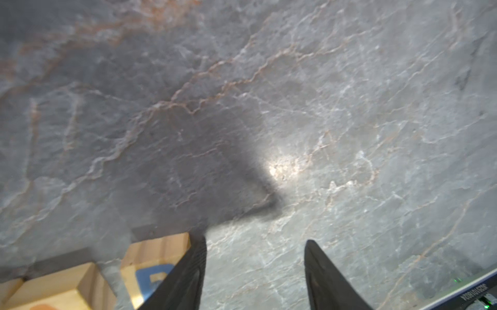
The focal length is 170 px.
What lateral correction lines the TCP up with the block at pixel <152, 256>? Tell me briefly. Estimate: 47mm to the left.
